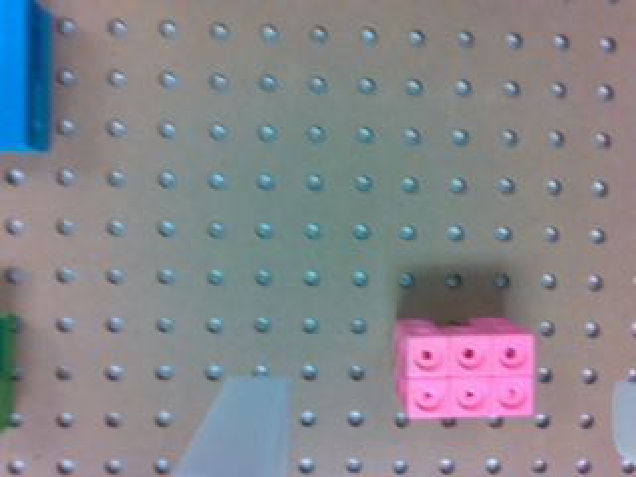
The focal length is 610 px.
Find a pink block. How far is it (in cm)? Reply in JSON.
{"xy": [513, 392], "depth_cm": 29.3}
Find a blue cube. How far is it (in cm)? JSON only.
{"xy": [24, 22], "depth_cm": 27.7}
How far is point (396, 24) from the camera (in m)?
0.32
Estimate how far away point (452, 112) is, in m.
0.32
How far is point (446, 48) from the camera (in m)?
0.32
